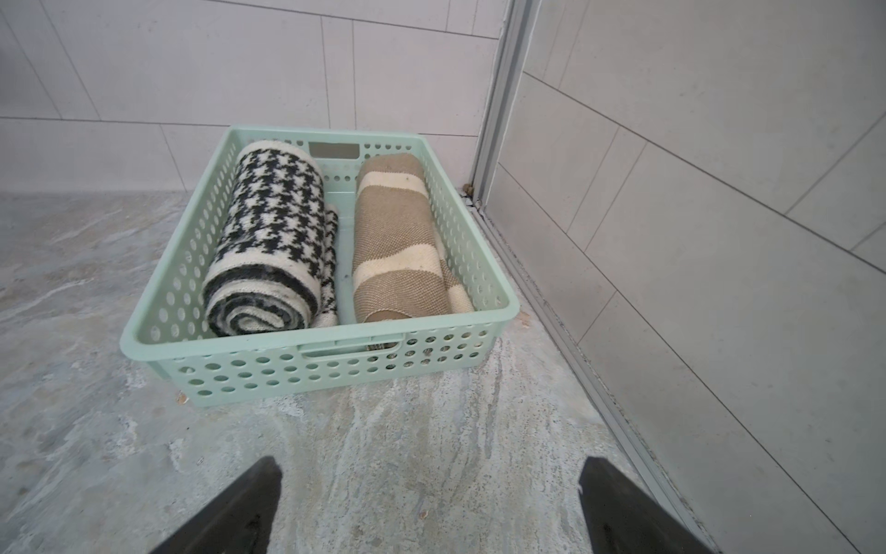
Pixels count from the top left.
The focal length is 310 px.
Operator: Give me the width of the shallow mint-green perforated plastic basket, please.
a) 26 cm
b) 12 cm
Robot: a) 26 cm
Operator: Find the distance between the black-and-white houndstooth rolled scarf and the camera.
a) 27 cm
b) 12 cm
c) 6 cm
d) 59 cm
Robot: a) 27 cm
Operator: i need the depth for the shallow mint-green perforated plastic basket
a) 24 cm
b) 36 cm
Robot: a) 24 cm
